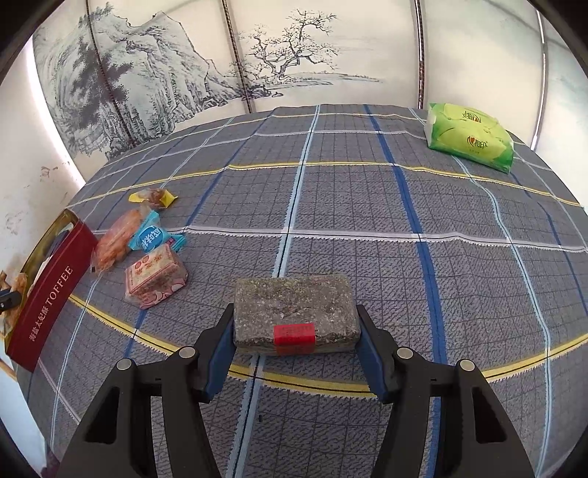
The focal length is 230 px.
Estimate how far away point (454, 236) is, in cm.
14.8
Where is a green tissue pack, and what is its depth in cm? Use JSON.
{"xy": [456, 130], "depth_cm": 20.5}
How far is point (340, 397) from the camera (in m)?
0.095
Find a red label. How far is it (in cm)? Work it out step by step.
Pixel: (293, 339)
Edge pixels: (273, 340), (315, 338)
Apparent size = √((315 - 273)² + (340 - 338)²) = 42 px
True size ≈ 1.7 cm
Distance = focal length × true size / apparent size = 230 × 1.7 / 42 = 9.3 cm
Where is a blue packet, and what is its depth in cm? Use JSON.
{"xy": [150, 234], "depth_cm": 16.8}
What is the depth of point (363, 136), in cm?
28.5
